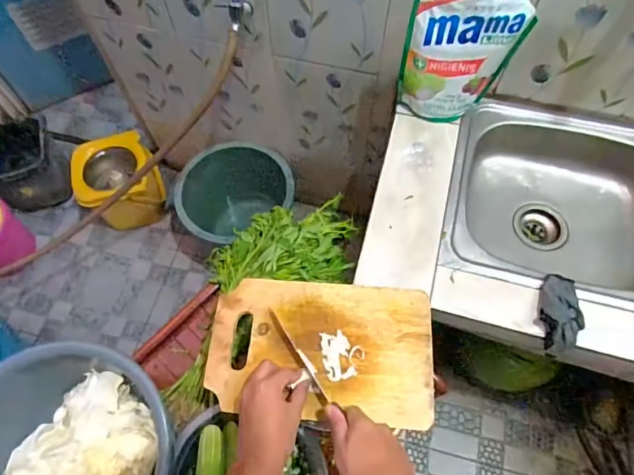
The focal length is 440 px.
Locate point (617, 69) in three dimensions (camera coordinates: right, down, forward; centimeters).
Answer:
(54.2, -30.5, 82.3)

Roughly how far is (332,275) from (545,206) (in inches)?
19.56

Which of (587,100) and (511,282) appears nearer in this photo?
(511,282)

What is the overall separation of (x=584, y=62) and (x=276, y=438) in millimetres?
827

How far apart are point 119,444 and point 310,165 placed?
87.3cm

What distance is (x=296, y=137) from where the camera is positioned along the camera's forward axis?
4.083 ft

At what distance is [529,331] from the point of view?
0.730m

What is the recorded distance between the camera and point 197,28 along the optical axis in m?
1.006

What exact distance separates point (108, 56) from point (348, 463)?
1.235 meters

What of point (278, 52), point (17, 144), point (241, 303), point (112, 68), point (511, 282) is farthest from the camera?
point (17, 144)

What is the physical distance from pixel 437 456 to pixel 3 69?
1.966m

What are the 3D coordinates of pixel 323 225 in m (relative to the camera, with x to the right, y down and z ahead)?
(0.012, -0.023, 0.838)

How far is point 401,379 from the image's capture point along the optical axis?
1.876 ft

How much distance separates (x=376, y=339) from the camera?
591 mm

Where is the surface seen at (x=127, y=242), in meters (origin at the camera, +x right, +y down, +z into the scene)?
(-0.674, 0.019, 1.539)

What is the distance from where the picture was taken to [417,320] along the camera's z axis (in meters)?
0.603

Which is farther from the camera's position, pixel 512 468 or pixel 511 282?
pixel 512 468

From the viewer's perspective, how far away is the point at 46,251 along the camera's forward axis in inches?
55.81

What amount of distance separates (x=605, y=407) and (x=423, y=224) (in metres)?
0.838

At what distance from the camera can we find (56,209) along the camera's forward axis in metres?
1.622

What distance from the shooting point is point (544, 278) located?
758 mm

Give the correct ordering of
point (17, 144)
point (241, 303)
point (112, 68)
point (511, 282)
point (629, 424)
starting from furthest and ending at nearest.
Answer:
point (17, 144) → point (112, 68) → point (629, 424) → point (511, 282) → point (241, 303)

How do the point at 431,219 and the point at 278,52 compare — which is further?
the point at 278,52
